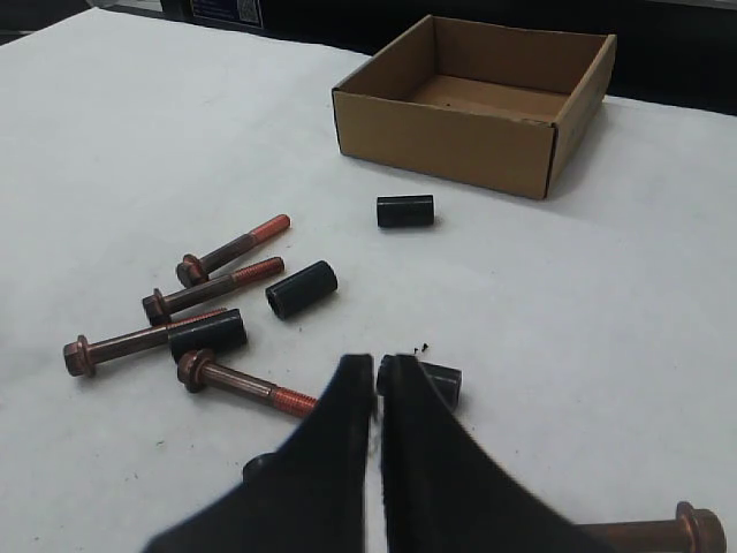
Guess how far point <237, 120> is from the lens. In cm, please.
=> Around 45.0 cm.
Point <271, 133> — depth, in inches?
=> Roughly 16.9 in from the viewpoint.
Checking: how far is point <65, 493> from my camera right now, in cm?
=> Somewhere near 21.6 cm.
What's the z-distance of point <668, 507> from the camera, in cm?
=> It's 19.6 cm away.
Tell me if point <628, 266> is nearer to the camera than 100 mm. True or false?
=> False
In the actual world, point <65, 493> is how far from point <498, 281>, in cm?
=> Estimated: 20.9 cm.
